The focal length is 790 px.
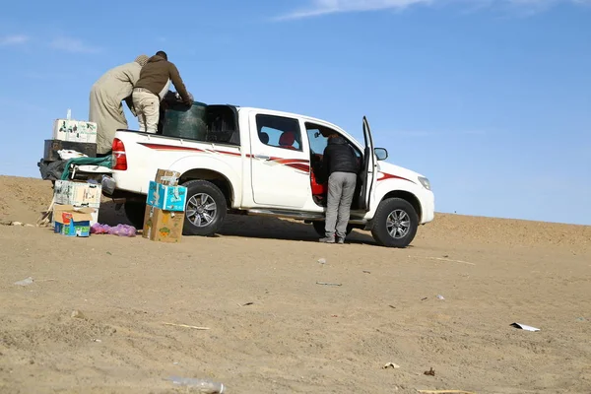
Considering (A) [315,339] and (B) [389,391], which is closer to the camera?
(B) [389,391]

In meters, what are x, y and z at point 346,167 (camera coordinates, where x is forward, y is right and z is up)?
(12.34, 0.79, 0.45)

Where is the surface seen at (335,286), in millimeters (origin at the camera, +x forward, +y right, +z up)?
(8273, 417, -933)

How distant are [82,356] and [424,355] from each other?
242cm

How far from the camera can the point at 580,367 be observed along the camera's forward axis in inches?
219

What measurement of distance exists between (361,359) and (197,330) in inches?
45.1

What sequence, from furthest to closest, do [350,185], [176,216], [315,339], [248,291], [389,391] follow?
[350,185] > [176,216] > [248,291] > [315,339] > [389,391]

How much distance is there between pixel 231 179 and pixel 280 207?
0.98m

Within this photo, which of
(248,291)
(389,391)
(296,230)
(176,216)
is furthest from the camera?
(296,230)

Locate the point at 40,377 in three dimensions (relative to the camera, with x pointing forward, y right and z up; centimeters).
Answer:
(392, -126, -90)

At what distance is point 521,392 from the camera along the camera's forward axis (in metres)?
4.80

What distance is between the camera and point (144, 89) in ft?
38.4

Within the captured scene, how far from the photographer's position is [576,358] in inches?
231

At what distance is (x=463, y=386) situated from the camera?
488 centimetres

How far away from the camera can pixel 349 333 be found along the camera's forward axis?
589cm

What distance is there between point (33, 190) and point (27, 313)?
420 inches

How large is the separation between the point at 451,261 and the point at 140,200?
468 centimetres

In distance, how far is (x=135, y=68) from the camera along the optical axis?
12.2m

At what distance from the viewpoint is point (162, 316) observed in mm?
5805

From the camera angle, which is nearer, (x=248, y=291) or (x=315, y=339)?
(x=315, y=339)

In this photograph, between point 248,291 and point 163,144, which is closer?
point 248,291

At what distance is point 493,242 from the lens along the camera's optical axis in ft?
59.3

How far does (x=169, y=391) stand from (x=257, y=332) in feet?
5.62
